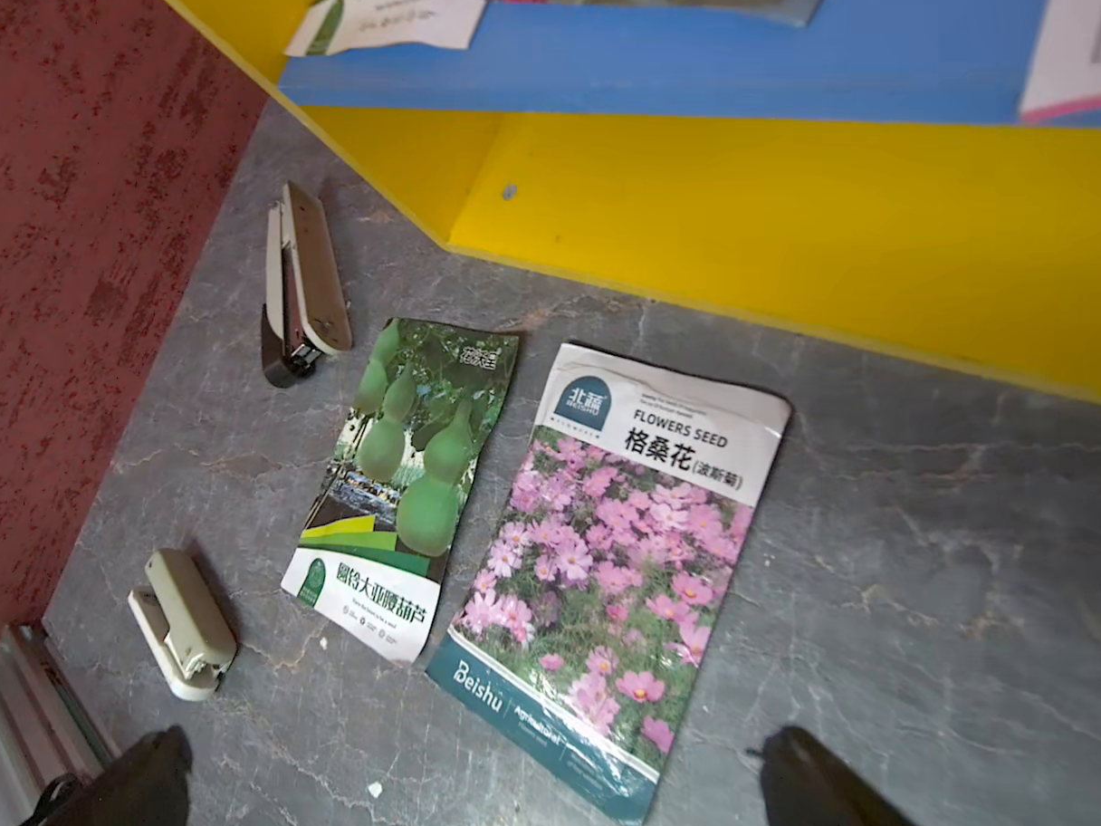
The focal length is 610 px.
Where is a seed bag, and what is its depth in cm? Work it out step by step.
Pixel: (568, 656)
Endpoints: (496, 536), (715, 617)
Size in the image = √((715 − 496)² + (617 − 536)²) = 233 px
Physical size ≈ 10.2 cm
Depth = focal length × physical size ÷ size in the image = 610 × 10.2 ÷ 233 = 26.7 cm
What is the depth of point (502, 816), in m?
0.270
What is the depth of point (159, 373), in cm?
56.0
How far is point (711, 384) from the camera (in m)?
0.266
